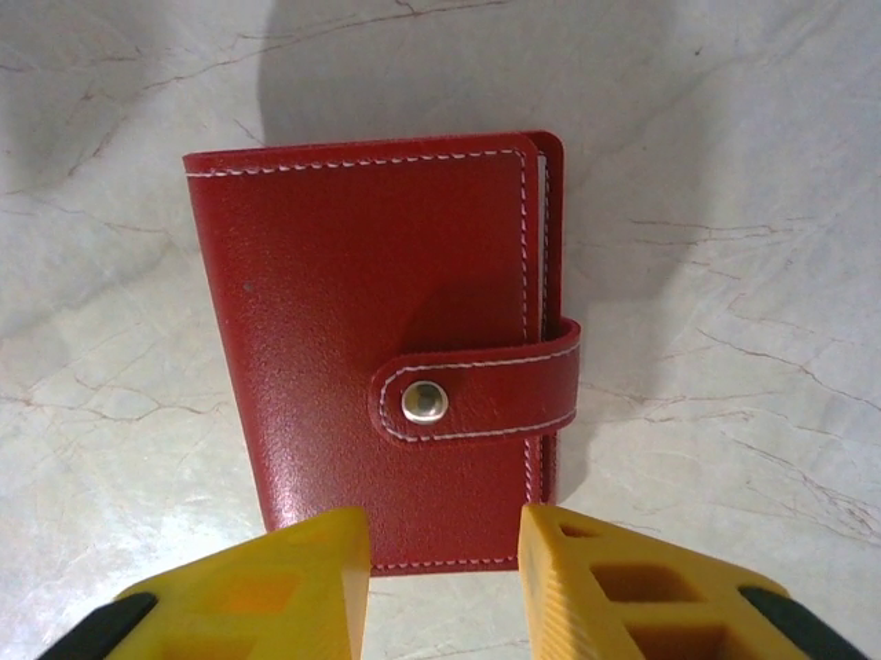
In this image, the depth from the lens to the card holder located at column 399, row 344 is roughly 12 centimeters.
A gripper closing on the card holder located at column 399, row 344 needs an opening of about 8 centimeters.
